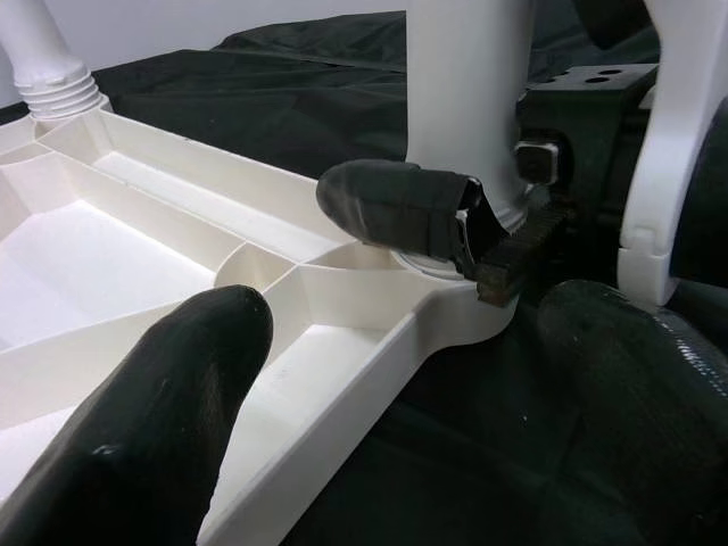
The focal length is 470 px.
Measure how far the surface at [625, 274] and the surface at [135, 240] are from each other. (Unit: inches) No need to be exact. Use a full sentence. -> In the real scene, the surface at [625, 274] and the surface at [135, 240] are separated by 10 inches, point to point.
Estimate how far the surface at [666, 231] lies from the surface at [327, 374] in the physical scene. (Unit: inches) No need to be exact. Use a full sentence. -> distance from the surface at [327, 374] to the surface at [666, 231] is roughly 5 inches
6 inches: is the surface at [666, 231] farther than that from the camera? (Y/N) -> N
